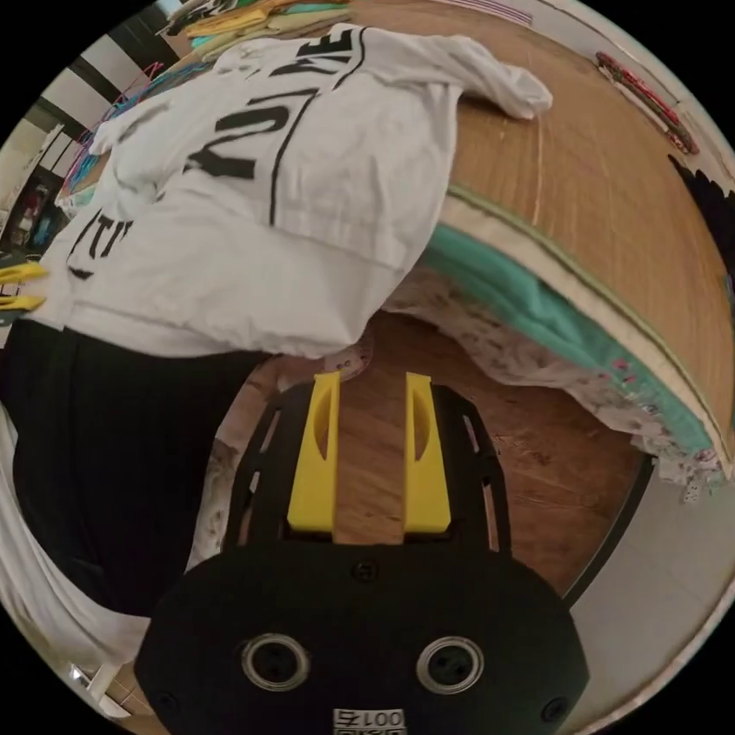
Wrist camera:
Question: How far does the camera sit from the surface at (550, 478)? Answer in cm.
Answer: About 65.1 centimetres

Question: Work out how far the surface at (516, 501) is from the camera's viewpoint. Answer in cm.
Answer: About 65.3 centimetres

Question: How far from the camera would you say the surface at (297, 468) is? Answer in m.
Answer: About 0.070 metres

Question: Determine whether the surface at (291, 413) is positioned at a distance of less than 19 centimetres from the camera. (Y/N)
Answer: Y

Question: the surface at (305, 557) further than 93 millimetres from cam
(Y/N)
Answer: N

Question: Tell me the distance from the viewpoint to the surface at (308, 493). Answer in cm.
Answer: About 6.4 centimetres

